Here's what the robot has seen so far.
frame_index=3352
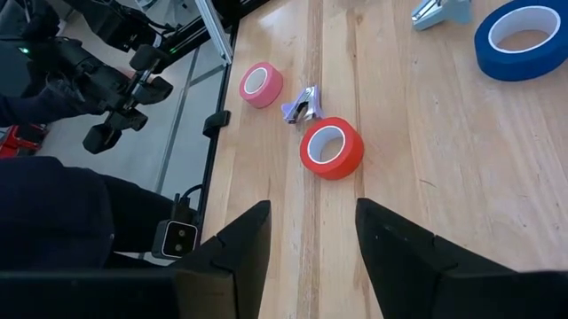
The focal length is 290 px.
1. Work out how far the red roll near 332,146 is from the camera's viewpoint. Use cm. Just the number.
29.8
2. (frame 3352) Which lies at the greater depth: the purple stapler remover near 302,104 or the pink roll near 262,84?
pink roll
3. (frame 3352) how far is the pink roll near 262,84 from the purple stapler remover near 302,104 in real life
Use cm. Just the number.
8.3
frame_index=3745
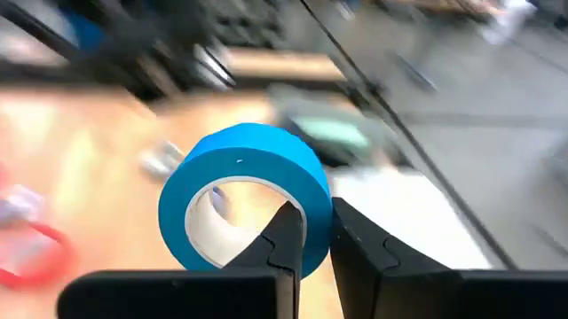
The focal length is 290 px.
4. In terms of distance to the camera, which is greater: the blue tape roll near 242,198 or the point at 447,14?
point at 447,14
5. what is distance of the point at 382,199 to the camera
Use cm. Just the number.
40.2
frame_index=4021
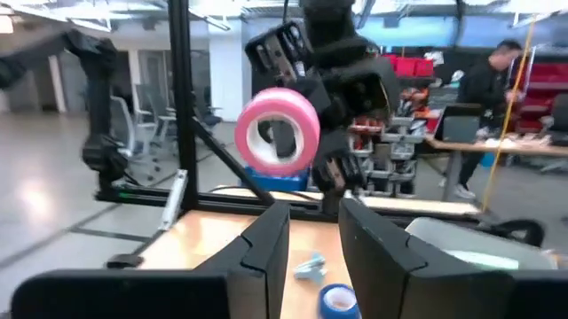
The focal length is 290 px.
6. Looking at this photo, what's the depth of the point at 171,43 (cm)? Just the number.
63.6
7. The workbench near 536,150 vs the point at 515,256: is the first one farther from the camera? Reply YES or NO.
YES
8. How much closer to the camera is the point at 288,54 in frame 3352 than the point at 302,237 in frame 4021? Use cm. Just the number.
19.8
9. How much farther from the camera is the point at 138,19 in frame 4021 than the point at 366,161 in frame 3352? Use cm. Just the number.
417.5
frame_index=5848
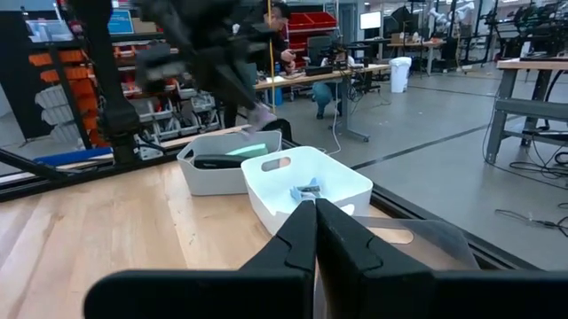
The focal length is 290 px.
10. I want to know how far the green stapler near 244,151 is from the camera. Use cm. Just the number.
61.4
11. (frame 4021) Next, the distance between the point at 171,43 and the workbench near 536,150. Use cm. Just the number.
234.6
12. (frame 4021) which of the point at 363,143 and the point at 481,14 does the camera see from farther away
point at 481,14
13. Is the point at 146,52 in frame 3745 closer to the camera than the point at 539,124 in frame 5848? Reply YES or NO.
YES
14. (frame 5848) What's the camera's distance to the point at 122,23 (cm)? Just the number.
189.7
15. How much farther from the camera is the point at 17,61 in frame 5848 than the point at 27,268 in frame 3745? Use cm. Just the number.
304.1
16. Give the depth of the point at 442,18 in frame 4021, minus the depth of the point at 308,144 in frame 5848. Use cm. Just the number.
119.8
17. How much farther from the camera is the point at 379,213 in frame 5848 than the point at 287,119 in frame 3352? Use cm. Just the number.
10.6
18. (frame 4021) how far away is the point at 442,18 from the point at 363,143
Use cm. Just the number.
337.9
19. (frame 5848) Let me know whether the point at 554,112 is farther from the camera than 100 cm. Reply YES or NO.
YES
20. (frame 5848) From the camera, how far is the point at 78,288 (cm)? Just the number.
35.9
